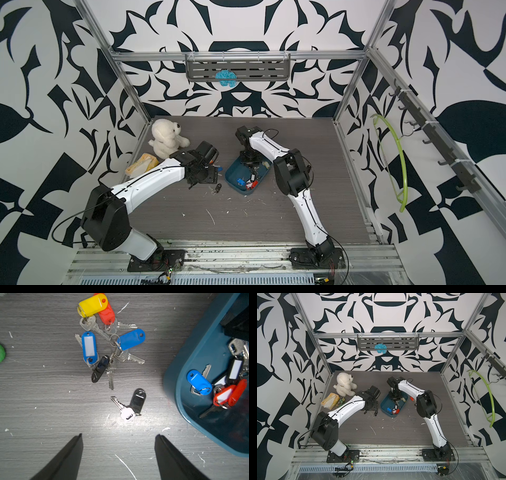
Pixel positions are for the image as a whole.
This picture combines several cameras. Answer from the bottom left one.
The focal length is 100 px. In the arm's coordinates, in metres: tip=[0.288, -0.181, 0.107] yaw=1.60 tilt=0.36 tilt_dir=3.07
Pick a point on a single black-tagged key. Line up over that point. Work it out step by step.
Single black-tagged key: pixel (133, 404)
Where the gripper would land: (114, 406)
Gap right in the image: about 0.034 m
Gap up in the image: about 0.004 m
Image right, in the arm's axes = (cos(yaw), sin(yaw)) = (cos(1.60), sin(1.60)) = (-0.029, 1.000)
Image up, in the arm's axes = (-sin(yaw), cos(yaw)) = (-1.000, -0.029)
Move = gap right * image right + gap up * image up = 0.034 * (-0.029, 1.000) + 0.004 * (-1.000, -0.029) = (-0.005, 0.034) m
Goal = tip + move = (0.288, -0.181) + (-0.005, 0.034) = (0.283, -0.147) m
Distance to move = sqrt((-0.005)^2 + 0.034^2) = 0.034 m
Lined up before the move (within 0.02 m)? 0.034 >= 0.02, so no
